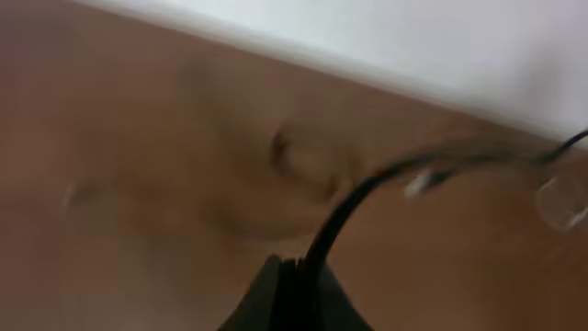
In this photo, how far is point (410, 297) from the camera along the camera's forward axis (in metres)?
0.445

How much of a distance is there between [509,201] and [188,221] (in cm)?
61.5

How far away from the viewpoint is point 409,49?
1.874 feet

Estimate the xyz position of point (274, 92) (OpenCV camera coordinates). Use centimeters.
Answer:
(-3.9, -13.1, 53.4)

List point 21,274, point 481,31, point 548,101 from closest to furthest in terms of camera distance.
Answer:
1. point 21,274
2. point 481,31
3. point 548,101

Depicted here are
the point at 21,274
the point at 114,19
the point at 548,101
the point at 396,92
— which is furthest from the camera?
the point at 548,101

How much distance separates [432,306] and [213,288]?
1.068 feet

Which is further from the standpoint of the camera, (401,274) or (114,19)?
(114,19)

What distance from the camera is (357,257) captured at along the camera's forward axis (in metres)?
0.447

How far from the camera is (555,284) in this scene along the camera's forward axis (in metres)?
0.546

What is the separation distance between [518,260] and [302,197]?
427 mm

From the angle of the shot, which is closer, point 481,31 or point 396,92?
point 481,31

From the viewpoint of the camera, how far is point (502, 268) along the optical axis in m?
0.523

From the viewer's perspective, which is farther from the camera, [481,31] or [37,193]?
[481,31]

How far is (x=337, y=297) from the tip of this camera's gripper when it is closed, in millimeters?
30

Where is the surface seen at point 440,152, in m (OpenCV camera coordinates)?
(0.292, -0.028, 0.602)

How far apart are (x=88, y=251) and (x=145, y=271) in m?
0.068

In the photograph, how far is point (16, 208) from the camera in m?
0.341

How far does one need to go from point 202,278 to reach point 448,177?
0.477 m

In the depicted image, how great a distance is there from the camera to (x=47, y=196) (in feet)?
1.166

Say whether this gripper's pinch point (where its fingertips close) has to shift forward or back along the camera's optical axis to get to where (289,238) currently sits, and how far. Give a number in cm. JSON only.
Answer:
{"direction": "forward", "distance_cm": 33.2}

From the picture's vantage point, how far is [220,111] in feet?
1.582

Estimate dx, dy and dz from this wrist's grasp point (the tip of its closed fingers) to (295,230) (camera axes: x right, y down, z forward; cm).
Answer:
(0.0, 6.0, 34.0)

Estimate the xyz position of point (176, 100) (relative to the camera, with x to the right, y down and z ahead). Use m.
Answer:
(-0.187, -0.102, 0.466)

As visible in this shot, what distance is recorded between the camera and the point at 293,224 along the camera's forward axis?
43.8cm

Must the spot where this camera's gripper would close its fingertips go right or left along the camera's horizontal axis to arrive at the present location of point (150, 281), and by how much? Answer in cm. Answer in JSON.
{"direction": "left", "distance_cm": 17.2}

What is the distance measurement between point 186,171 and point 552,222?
0.728 metres
